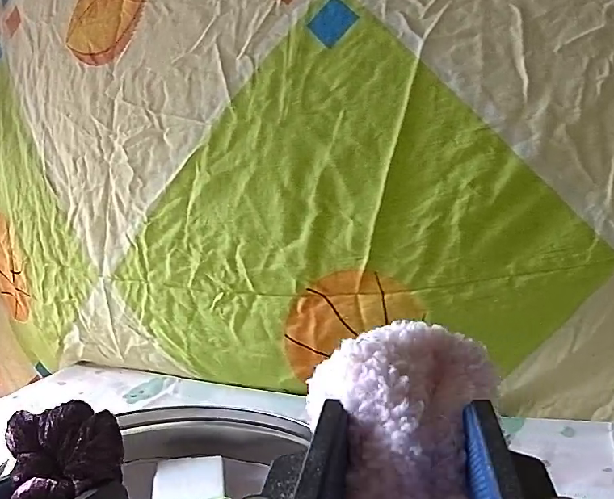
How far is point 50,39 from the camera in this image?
0.563 metres

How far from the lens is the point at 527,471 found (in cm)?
7.9

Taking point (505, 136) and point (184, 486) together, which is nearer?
point (184, 486)

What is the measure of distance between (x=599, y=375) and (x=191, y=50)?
0.516 m

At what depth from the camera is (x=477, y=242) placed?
39.8 centimetres

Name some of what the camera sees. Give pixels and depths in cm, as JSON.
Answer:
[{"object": "fluffy pale pink scrunchie", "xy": [402, 458], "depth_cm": 9.7}, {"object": "tin", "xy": [204, 425], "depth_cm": 38.1}]

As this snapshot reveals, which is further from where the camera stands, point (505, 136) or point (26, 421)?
point (505, 136)

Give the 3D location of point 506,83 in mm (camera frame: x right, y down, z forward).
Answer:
(157, -138, 365)

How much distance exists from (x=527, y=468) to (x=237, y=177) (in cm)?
42.3

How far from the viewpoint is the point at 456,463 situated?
98mm

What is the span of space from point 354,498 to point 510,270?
341 millimetres

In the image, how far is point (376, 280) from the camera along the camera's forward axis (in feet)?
1.438

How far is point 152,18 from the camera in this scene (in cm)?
49.1

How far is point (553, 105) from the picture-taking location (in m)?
0.353

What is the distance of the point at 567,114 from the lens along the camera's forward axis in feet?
1.145

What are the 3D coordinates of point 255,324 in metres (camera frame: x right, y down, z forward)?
(-0.053, 0.076, 0.500)

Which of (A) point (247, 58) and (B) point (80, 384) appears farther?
(B) point (80, 384)

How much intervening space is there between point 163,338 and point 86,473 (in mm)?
409
